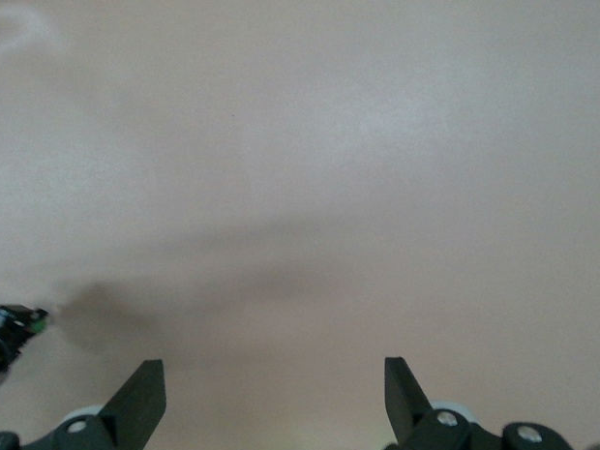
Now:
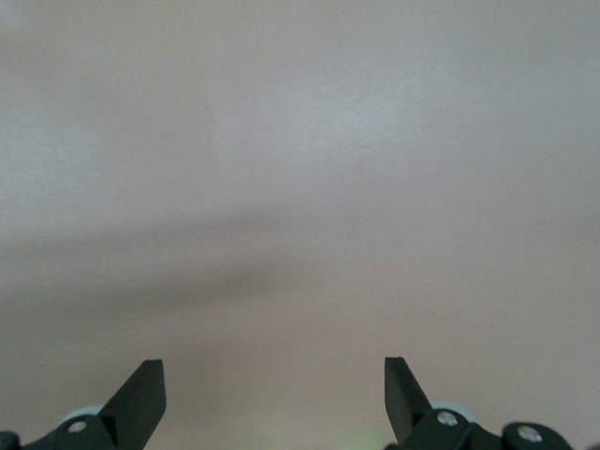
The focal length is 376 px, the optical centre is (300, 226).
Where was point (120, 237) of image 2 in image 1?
[156, 242]
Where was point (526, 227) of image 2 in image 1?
[566, 223]
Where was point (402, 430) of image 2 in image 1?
on the gripper
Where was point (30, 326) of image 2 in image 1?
[78, 326]
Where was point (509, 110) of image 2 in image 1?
[542, 102]
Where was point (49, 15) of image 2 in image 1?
[90, 38]
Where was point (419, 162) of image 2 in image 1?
[447, 159]
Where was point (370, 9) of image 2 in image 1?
[391, 8]
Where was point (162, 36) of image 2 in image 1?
[190, 49]
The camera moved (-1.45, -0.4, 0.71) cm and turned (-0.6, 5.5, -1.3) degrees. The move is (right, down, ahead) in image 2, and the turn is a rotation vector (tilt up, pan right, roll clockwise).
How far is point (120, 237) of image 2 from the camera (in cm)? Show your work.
In image 1: (156, 242)
Lens distortion: small
With the camera's turn undone = (156, 242) rotated by (0.6, -5.5, 1.3) degrees = (113, 235)
Parallax in x = 113 - 120 = -7 px, too small to triangulate
Estimated depth ≈ 62.9 cm
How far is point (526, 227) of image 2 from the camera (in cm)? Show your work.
In image 1: (566, 223)
Lens distortion: small
With the camera's turn undone = (566, 223) rotated by (0.6, -5.5, 1.3) degrees = (515, 225)
Parallax in x = 515 - 526 = -11 px
Pixels from centre = 515 - 300 = 215 px
Depth = (focal length · move right - pixels from centre · move ahead) / parallax = (376 · (-1.45) - 215 · 0.71) / (-11) = (-545.2 - 152.65) / (-11) = -697.85 / (-11) = 63.4 cm
